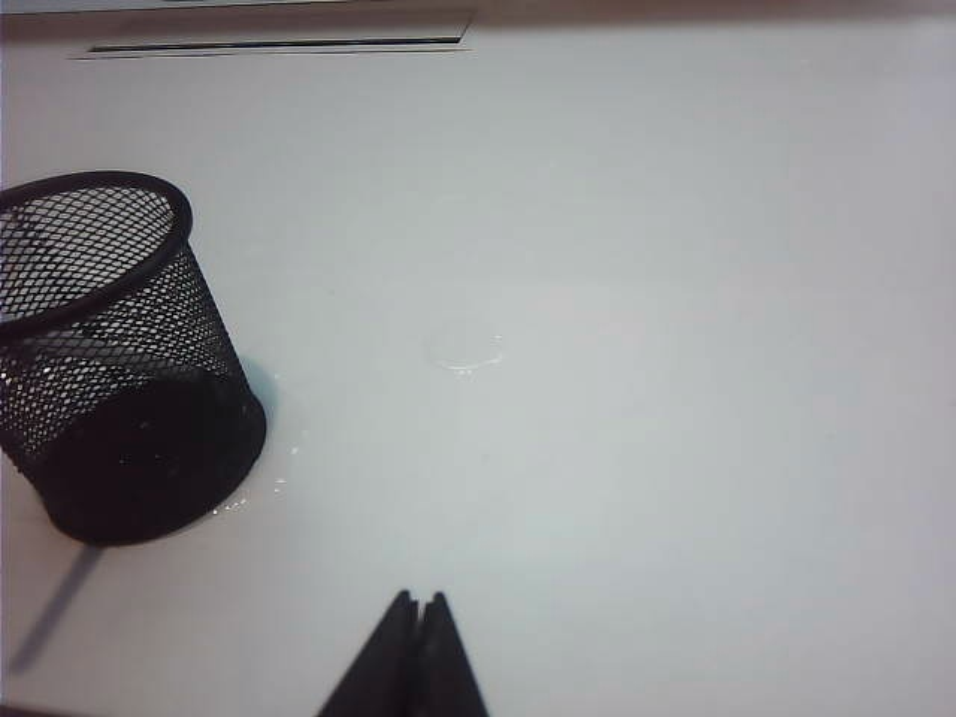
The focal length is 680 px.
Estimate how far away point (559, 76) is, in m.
0.522
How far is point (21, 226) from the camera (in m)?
0.231
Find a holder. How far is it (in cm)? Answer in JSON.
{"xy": [123, 374], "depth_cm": 20.5}
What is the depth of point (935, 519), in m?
0.224
